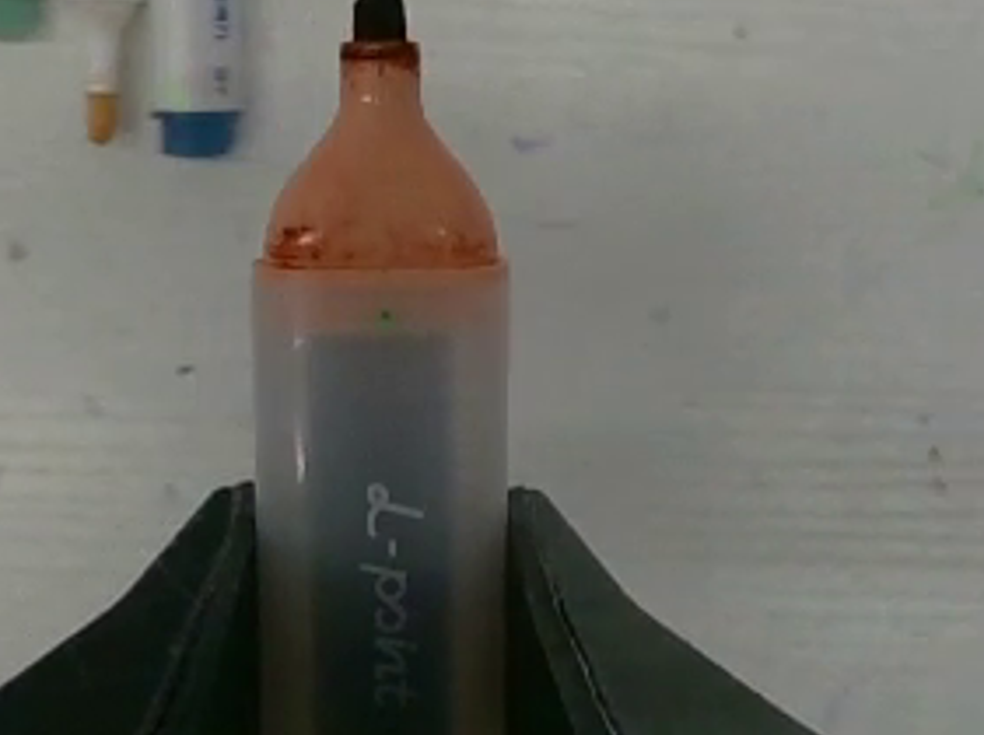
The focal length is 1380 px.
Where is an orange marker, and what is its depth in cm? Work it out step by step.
Location: (379, 295)
Edge pixels: (260, 525), (502, 525)
Apparent size = 502 - 260 = 242 px
Real size ≈ 2.2 cm
Distance from the camera = focal length * real size / apparent size = 1380 * 2.2 / 242 = 12.5 cm
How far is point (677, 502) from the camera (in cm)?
20.6
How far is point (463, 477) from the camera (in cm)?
12.2
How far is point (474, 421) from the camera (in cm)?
12.2
